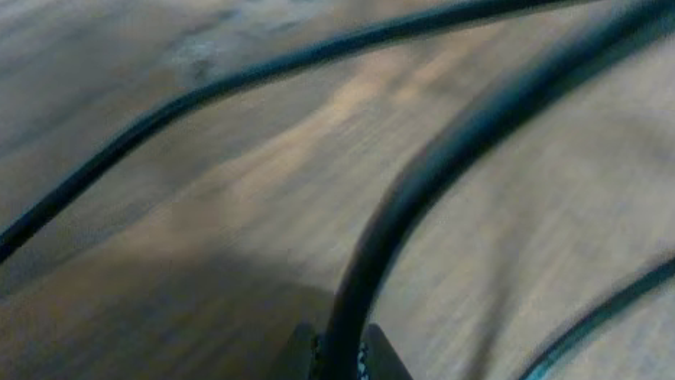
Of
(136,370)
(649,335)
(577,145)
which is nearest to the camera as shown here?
(136,370)

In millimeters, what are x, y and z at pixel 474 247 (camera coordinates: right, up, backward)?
(35, -15, -120)

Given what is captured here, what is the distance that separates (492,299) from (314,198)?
0.165 ft

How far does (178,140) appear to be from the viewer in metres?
0.113

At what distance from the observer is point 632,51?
0.168 m

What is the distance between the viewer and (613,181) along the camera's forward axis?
141mm

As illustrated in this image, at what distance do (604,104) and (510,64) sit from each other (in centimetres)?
3.5

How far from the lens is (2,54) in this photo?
0.364 feet

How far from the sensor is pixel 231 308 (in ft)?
0.329

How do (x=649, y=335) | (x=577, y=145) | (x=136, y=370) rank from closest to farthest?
1. (x=136, y=370)
2. (x=649, y=335)
3. (x=577, y=145)

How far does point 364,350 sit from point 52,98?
0.091 metres

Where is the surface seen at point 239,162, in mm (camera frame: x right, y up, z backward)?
(-24, 7, -114)

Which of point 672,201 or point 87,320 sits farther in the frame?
point 672,201

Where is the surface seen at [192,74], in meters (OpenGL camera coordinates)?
(-0.037, 0.030, -0.121)

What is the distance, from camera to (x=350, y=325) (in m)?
0.095

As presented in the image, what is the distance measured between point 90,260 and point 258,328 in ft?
0.123

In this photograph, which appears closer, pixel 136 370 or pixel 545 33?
pixel 136 370

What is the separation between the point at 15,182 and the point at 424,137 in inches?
3.89

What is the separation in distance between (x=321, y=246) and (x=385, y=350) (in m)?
0.036

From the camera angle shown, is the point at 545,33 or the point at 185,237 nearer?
the point at 185,237

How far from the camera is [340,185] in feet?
0.388

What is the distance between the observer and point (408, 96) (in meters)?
0.135

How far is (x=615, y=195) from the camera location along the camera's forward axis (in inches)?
5.46
